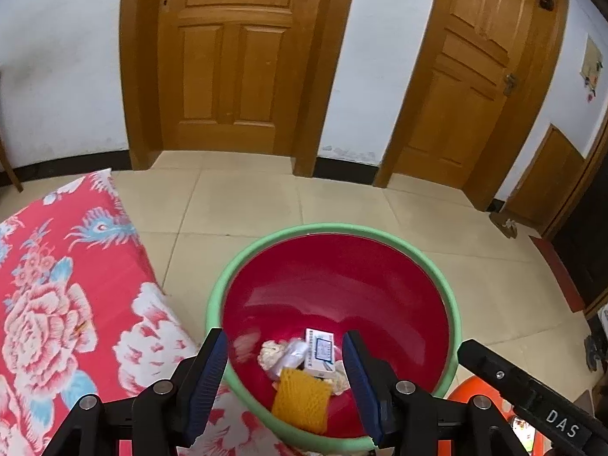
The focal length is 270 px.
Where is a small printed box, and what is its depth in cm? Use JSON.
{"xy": [318, 365], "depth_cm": 39.7}
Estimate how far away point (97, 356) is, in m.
0.155
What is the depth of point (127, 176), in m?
1.198
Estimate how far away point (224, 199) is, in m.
1.157
